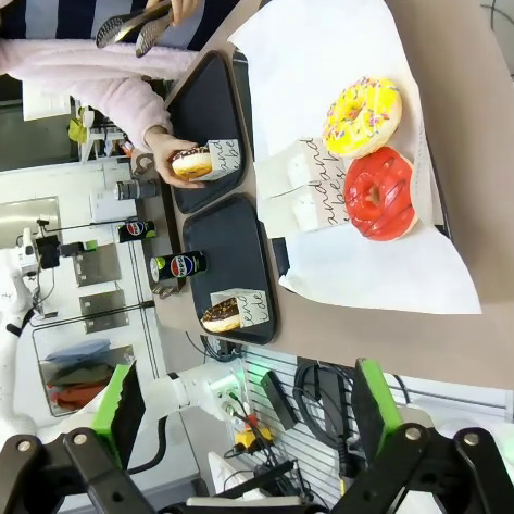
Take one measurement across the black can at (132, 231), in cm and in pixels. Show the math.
Physical size ~ 10.9 cm
Opposite edges: (118, 234), (155, 227)
Size in pixels = sqrt((155 - 118)**2 + (234 - 227)**2) = 38 px
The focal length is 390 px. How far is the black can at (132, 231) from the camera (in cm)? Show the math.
Distance = focal length * physical size / size in pixels = 390 * 10.9 / 38 = 111.9 cm
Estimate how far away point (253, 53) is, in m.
0.524
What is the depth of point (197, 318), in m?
0.957
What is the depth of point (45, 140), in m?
3.370
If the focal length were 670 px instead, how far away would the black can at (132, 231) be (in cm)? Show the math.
Distance = focal length * physical size / size in pixels = 670 * 10.9 / 38 = 192.2 cm
